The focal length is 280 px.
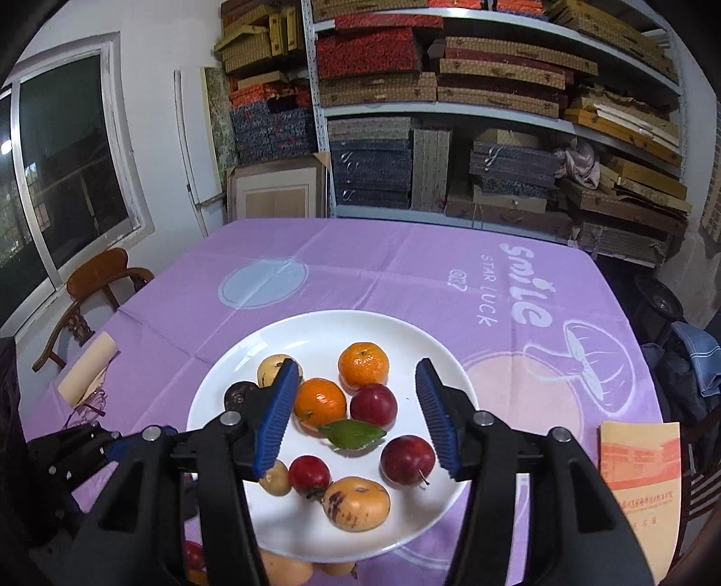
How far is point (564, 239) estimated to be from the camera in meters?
1.01

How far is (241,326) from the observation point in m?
0.37

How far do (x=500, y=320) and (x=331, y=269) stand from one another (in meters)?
0.28

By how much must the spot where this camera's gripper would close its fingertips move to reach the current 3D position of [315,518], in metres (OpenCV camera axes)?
(-0.032, 0.132, 0.031)

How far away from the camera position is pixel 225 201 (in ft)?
4.97

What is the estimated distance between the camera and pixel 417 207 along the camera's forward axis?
1279 millimetres

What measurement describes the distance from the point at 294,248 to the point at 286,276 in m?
0.11

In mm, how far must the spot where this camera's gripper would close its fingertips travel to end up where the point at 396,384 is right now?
152

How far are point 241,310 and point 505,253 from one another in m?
0.48

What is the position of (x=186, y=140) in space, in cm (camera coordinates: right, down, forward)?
(-92.2, -85.4, 111.6)

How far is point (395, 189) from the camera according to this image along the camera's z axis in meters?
1.26

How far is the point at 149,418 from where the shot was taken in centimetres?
24.3

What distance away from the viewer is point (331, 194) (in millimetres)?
1337

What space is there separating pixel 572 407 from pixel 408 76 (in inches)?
48.63

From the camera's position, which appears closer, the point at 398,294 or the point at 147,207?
the point at 398,294

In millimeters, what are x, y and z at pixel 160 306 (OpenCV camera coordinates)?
(-374, 17, 433)

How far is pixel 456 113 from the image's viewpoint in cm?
92.3

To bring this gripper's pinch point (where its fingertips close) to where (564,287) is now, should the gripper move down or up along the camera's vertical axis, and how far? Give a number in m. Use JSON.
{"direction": "up", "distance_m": 0.053}

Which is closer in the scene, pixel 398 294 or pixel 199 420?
pixel 199 420

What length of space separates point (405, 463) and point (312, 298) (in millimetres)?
288

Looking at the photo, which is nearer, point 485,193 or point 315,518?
point 315,518

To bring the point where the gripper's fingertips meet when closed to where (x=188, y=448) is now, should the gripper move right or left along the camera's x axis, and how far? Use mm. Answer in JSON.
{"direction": "left", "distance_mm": 49}

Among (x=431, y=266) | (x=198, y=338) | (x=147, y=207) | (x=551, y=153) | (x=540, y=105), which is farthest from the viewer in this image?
(x=147, y=207)

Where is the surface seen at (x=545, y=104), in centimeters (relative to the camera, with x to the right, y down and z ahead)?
(78.1, -79.5, 72.2)

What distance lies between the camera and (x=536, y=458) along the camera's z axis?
53mm

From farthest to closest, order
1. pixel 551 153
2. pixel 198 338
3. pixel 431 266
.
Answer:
pixel 551 153
pixel 431 266
pixel 198 338

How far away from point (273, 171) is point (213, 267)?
3.210 ft
